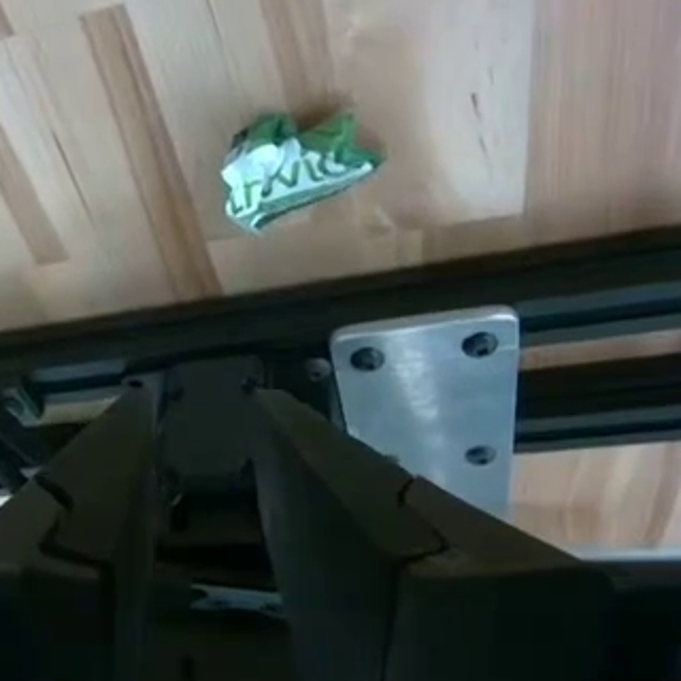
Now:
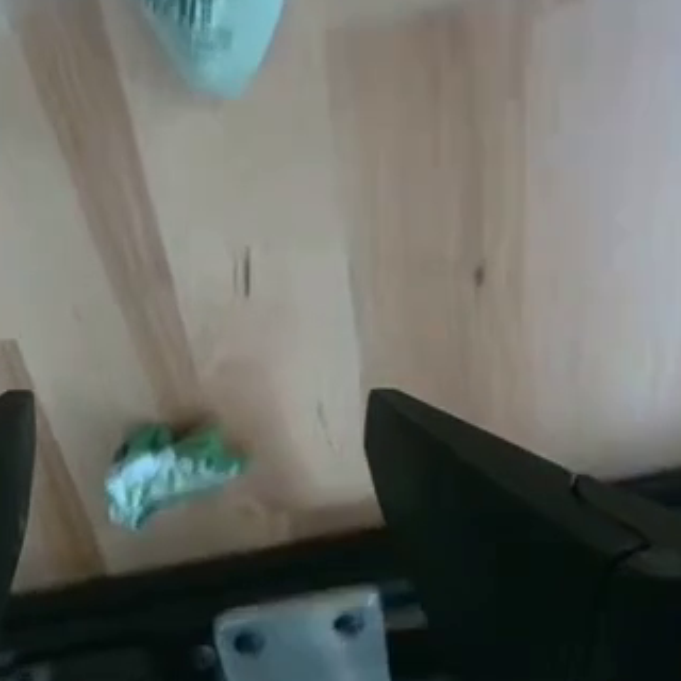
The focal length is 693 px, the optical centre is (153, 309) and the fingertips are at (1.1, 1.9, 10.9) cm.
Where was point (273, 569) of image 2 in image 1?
[401, 288]
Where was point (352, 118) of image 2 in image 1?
out of view
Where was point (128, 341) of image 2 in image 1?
[252, 4]
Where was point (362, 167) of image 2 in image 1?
out of view
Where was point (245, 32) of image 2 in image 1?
out of view
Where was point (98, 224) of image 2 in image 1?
out of view
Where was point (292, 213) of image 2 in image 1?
out of view
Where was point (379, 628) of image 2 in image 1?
[514, 352]
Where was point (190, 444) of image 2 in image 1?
[319, 133]
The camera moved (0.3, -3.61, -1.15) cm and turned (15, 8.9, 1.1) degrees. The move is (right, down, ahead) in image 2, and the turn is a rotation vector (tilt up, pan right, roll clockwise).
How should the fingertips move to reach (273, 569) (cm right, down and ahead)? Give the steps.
Match in image 1: (401, 288)
Lens distortion: small
Without the rotation = (401, 288) rotated by (-15, -8.9, -1.1) degrees = (291, 466)
Shift in y = 466 - 569 = -103 px
Pixels from centre = 466 - 309 = 157 px
Depth = (focal length * move down - pixels from centre * move ahead) / shift = (693 * (-3.61) - 157 * (-1.15)) / (-103) = (-2501.73 - (-180.55)) / (-103) = -2321.18 / (-103) = 22.5 cm
Right of the camera = (x - centre x) * depth / focal length = (273 - 153) * 22.5 / 693 = 3.9 cm
Down from the camera = (y - centre y) * depth / focal length = (569 - 309) * 22.5 / 693 = 8.4 cm
From the fingertips = (right, down, depth) - fingertips = (3.9, 8.4, 22.5) - (1.1, 1.9, 10.9) = (2.8, 6.5, 11.6) cm
Between the fingers? no
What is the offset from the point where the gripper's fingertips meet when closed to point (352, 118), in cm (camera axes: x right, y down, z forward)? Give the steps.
Match in image 1: out of view, so can't triangulate
Depth ~ 16.2 cm
Right of the camera = (x - centre x) * depth / focal length = (352 - 153) * 16.2 / 693 = 4.7 cm
Down from the camera = (y - centre y) * depth / focal length = (118 - 309) * 16.2 / 693 = -4.5 cm
From the fingertips = (right, down, depth) - fingertips = (4.7, -4.5, 16.2) - (1.1, 1.9, 10.9) = (3.6, -6.4, 5.3) cm
Between the fingers? no
